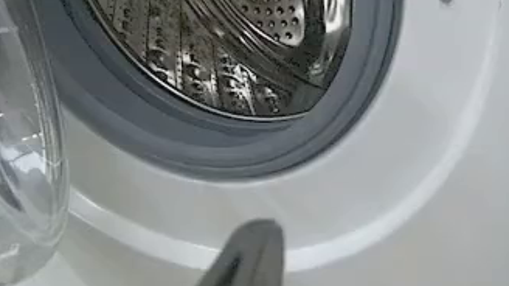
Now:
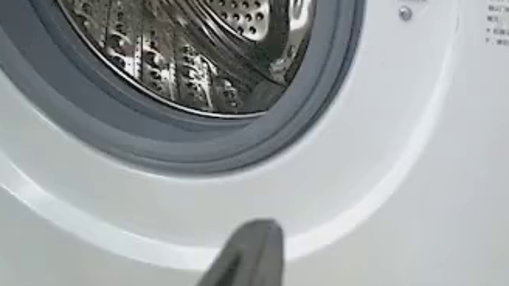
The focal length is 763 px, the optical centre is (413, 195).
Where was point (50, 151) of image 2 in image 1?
[102, 166]
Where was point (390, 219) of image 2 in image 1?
[444, 208]
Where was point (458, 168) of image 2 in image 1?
out of view
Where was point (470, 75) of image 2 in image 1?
out of view
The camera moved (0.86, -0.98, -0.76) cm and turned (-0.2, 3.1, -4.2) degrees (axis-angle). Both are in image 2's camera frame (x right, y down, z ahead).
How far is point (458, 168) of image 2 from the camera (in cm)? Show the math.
In image 1: out of view, so can't triangulate
Depth ≈ 51.1 cm
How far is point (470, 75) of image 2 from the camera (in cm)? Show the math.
In image 1: out of view, so can't triangulate
Depth ≈ 47.7 cm
